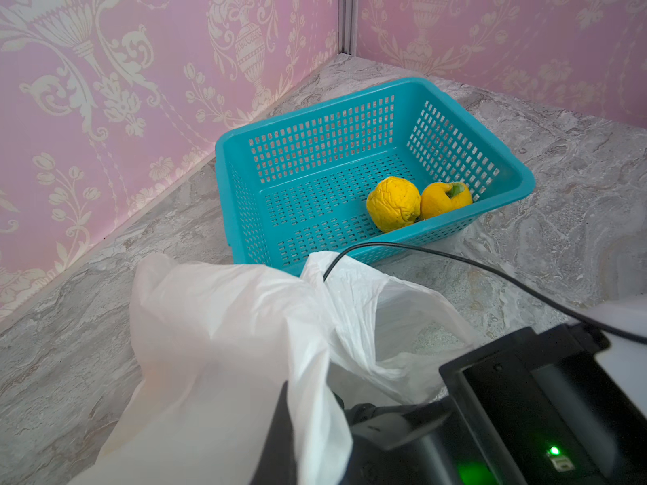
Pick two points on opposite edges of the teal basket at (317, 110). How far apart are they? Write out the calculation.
True span ≈ 35.9 cm
Opposite edges: (223, 220), (495, 136)
Span in the image = √((495 - 223)² + (220 - 136)²) = 285 px
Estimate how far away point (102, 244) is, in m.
0.475
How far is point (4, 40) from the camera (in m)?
0.311
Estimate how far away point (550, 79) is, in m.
0.554
